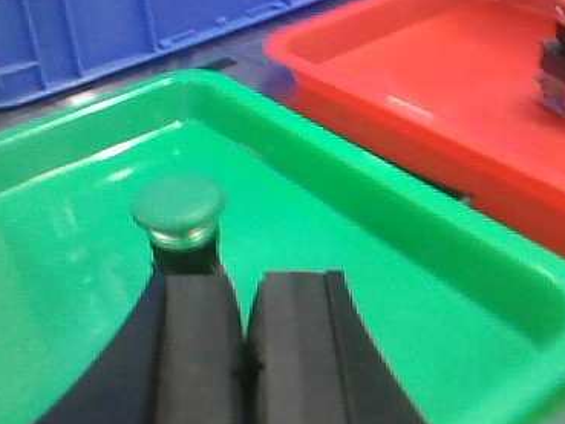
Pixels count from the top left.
**Question:** Compute the depth of pixel (57, 216) in camera coordinates.
A: 0.427 m
B: 0.282 m
**Answer:** A: 0.427 m

**Question:** Compute the depth of pixel (294, 339) in camera coordinates.
A: 0.466 m
B: 0.097 m
C: 0.213 m
D: 0.045 m
**Answer:** B: 0.097 m

**Question:** Compute the depth of pixel (91, 280) in camera coordinates.
A: 0.253 m
B: 0.382 m
**Answer:** B: 0.382 m

**Question:** Compute the depth of pixel (83, 195) in camera coordinates.
A: 0.258 m
B: 0.443 m
**Answer:** B: 0.443 m

**Question:** Compute the depth of pixel (120, 300) in camera coordinates.
A: 0.368 m
B: 0.745 m
**Answer:** A: 0.368 m

